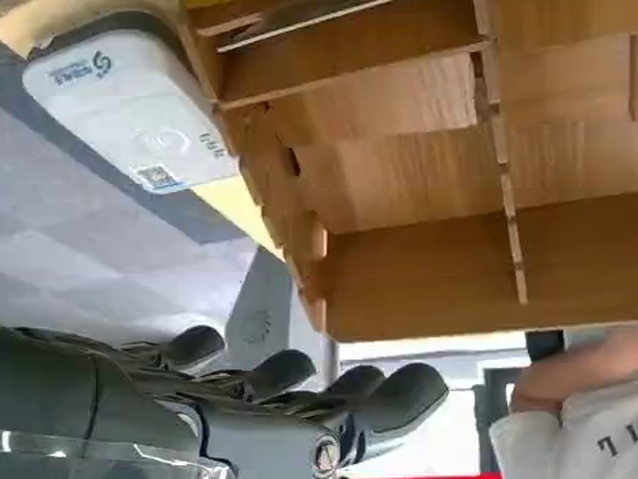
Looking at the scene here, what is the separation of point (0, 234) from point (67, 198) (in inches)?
18.18

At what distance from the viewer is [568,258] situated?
281 millimetres

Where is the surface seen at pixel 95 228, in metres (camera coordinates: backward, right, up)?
(-2.180, -0.840, 0.042)

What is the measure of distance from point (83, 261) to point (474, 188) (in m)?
2.39

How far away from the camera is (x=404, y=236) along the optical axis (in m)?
0.32

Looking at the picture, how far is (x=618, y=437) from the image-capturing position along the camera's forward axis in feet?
2.70

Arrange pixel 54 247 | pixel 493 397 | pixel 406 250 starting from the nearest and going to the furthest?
1. pixel 406 250
2. pixel 54 247
3. pixel 493 397

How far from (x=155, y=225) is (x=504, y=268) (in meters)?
1.98

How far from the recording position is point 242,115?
0.24m

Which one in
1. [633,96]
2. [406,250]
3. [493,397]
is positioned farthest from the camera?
[493,397]

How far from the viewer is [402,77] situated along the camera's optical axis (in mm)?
231

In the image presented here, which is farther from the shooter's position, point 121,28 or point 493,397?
point 493,397

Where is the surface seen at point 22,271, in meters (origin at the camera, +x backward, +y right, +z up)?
(-2.539, -1.307, -0.139)

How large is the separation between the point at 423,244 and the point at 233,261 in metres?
2.14

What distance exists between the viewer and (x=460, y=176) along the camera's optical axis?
292 mm

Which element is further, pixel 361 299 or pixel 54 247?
pixel 54 247

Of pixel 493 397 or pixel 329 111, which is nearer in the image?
pixel 329 111

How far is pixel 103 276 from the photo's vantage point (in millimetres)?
2587

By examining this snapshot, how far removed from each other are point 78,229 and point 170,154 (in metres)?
2.01

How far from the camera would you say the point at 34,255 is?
7.882ft

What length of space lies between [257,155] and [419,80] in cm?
7.4

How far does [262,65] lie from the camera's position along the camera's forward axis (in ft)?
0.73

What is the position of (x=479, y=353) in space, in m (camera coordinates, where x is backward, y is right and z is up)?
(-3.406, 0.899, -0.641)
